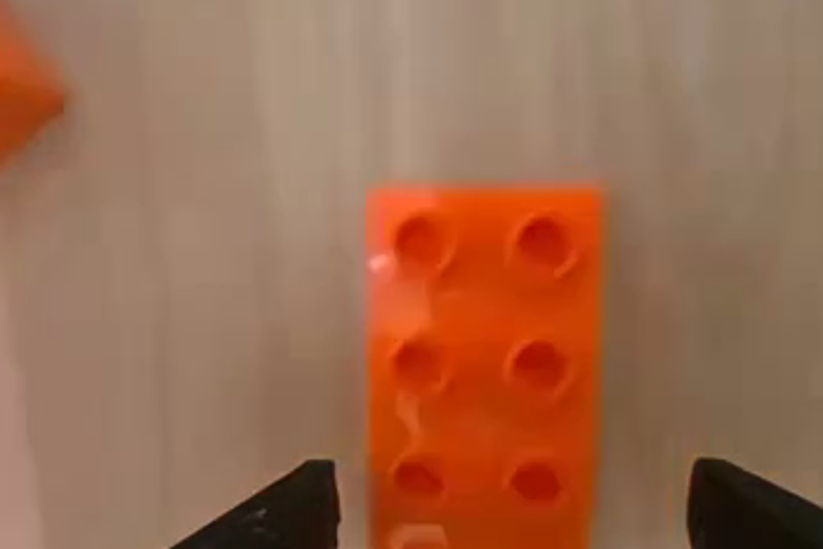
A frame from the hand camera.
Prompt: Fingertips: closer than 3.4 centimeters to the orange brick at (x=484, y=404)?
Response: yes

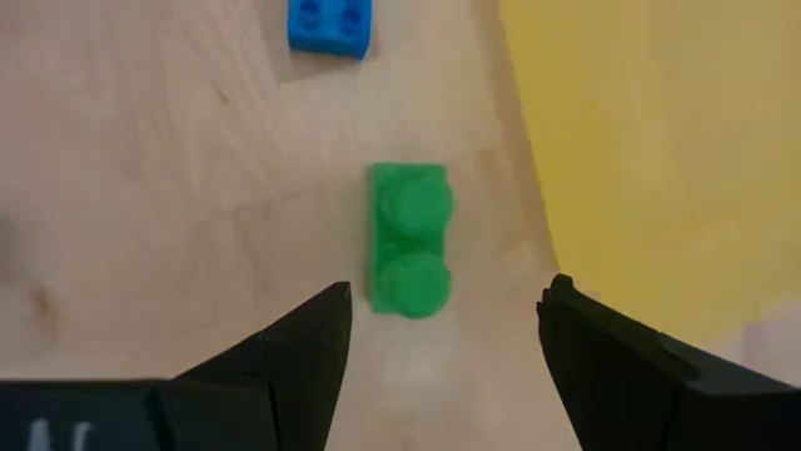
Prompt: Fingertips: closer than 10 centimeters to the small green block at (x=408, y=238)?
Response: yes

